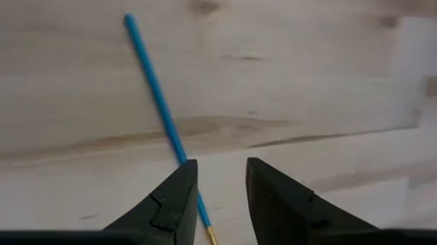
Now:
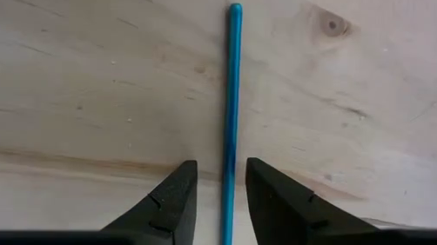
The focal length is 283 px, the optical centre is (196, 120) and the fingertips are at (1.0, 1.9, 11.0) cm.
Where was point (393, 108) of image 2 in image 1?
[279, 48]
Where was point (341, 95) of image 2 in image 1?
[233, 50]
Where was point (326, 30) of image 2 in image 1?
[201, 10]
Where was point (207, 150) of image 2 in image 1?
[150, 114]
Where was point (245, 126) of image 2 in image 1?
[167, 89]
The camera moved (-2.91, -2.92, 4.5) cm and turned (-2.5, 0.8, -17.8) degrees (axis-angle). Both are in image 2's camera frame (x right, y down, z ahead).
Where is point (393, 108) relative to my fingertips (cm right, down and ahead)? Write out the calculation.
Same point in image 1: (279, 48)
Lens distortion: small
Corrected for the turn = (279, 48) rotated by (2.5, -0.8, 17.8) degrees = (296, 64)
Shift in x = 296 - 393 = -97 px
Pixels from centre = 296 - 196 = 100 px
Depth = (focal length * move right - pixels from centre * move ahead) / shift = (283 * (-2.91) - 100 * 4.5) / (-97) = (-823.53 - 450) / (-97) = -1273.53 / (-97) = 13.1 cm
Right of the camera = (x - centre x) * depth / focal length = (393 - 196) * 13.1 / 283 = 9.1 cm
Down from the camera = (y - centre y) * depth / focal length = (108 - 120) * 13.1 / 283 = -0.6 cm
Offset = (right, down, depth) - fingertips = (9.1, -0.6, 13.1) - (1.0, 1.9, 11.0) = (8.1, -2.5, 2.1) cm
If I closed now, would that point be between the fingertips? no
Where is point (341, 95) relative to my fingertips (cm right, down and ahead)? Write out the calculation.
Same point in image 1: (233, 50)
Lens distortion: small
Corrected for the turn = (233, 50) rotated by (2.5, -0.8, 17.8) degrees = (251, 51)
Shift in x = 251 - 341 = -90 px
Pixels from centre = 251 - 196 = 55 px
Depth = (focal length * move right - pixels from centre * move ahead) / shift = (283 * (-2.91) - 55 * 4.5) / (-90) = (-823.53 - 247.5) / (-90) = -1071.03 / (-90) = 11.9 cm
Right of the camera = (x - centre x) * depth / focal length = (341 - 196) * 11.9 / 283 = 6.1 cm
Down from the camera = (y - centre y) * depth / focal length = (95 - 120) * 11.9 / 283 = -1.1 cm
Offset = (right, down, depth) - fingertips = (6.1, -1.1, 11.9) - (1.0, 1.9, 11.0) = (5.1, -3.0, 0.9) cm
If I closed now, would that point be between the fingertips? no
